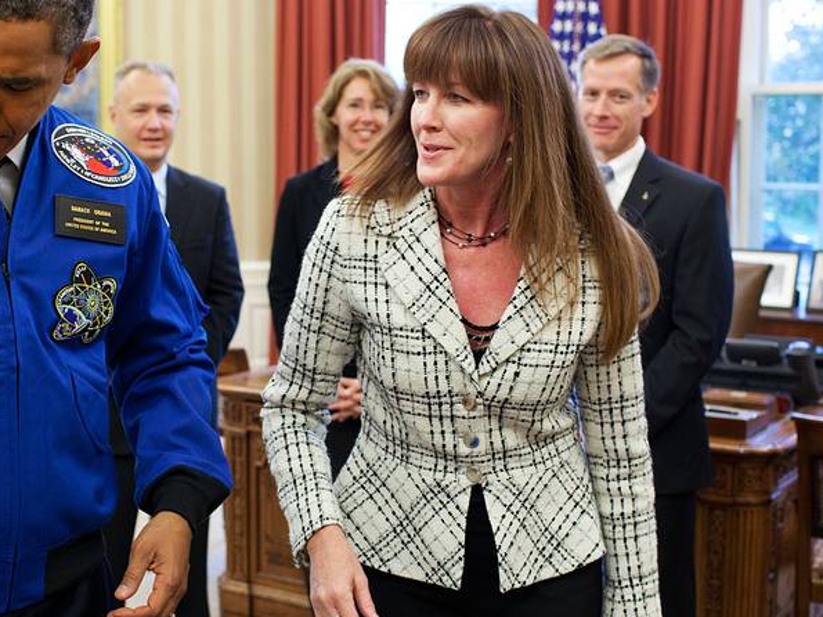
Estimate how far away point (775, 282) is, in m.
5.613
